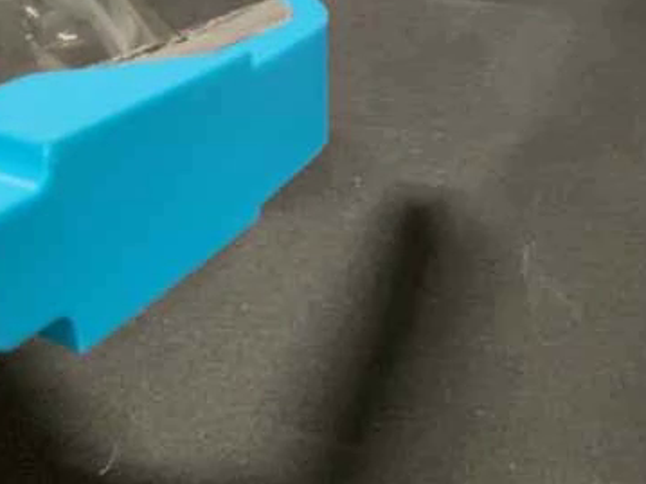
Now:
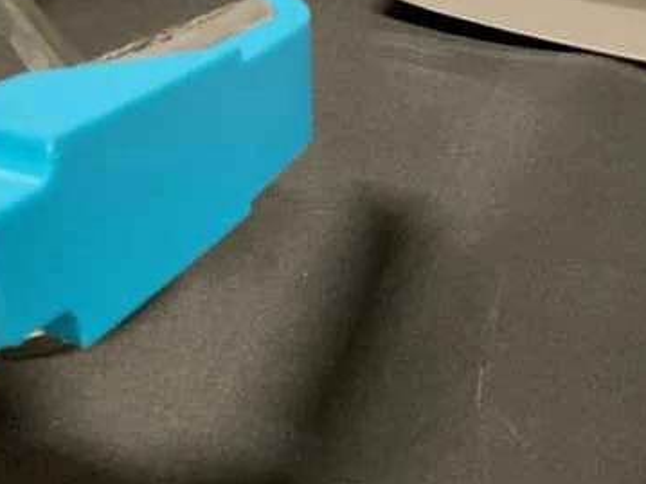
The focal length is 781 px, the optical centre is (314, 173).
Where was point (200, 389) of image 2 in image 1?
[268, 282]
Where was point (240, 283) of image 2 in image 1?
[298, 194]
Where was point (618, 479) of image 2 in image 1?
out of view
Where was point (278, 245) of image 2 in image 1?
[331, 160]
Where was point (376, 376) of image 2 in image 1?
[429, 262]
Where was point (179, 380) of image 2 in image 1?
[248, 276]
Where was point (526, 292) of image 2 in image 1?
[568, 181]
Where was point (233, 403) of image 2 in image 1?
[298, 292]
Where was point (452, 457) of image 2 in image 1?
[503, 323]
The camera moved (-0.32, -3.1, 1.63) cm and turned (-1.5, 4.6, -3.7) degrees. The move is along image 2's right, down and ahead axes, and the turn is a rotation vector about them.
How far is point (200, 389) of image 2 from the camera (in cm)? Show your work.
Same point in image 1: (268, 282)
Lens distortion: small
With the camera's turn undone = (268, 282) rotated by (1.5, -4.6, 3.7) degrees = (199, 257)
Parallax in y = 257 - 389 = -132 px
Pixels from centre = 257 - 173 = 84 px
Depth = (focal length * move down - pixels from centre * move ahead) / parallax = (781 * (-3.1) - 84 * 1.63) / (-132) = (-2421.1 - 136.92) / (-132) = -2558.02 / (-132) = 19.4 cm
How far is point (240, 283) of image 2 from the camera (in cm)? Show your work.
Same point in image 1: (298, 194)
Lens distortion: small
With the camera's turn undone = (298, 194) rotated by (1.5, -4.6, 3.7) degrees = (234, 170)
Parallax in y = 170 - 283 = -113 px
Pixels from centre = 170 - 173 = -3 px
Depth = (focal length * move down - pixels from centre * move ahead) / parallax = (781 * (-3.1) - (-3) * 1.63) / (-113) = (-2421.1 - (-4.89)) / (-113) = -2416.21 / (-113) = 21.4 cm
